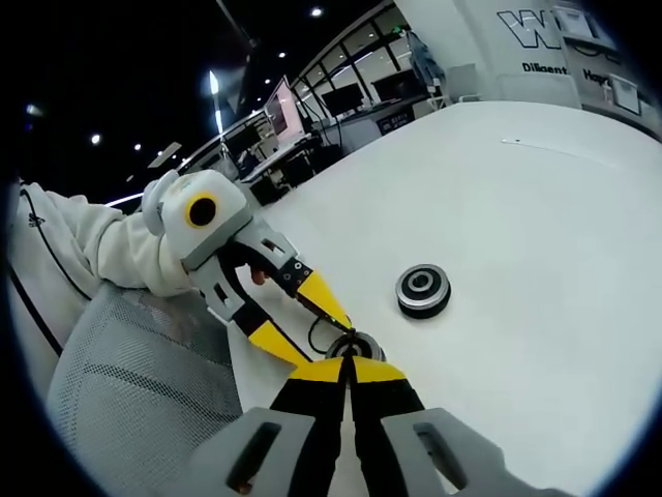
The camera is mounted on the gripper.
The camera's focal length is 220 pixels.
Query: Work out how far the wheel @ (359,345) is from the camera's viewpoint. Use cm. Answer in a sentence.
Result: The wheel @ (359,345) has a depth from the camera of 14.4cm.
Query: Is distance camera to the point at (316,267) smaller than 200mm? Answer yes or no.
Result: no
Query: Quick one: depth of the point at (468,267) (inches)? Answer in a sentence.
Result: The estimated depth of the point at (468,267) from the camera is 6.6in.
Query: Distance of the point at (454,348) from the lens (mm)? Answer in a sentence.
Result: The point at (454,348) has a depth from the camera of 125mm.
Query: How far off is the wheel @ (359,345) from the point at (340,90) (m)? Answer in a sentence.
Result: In the real scene, the point at (340,90) and the wheel @ (359,345) are separated by 2.726m, point to point.
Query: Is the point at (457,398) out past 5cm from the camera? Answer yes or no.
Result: yes
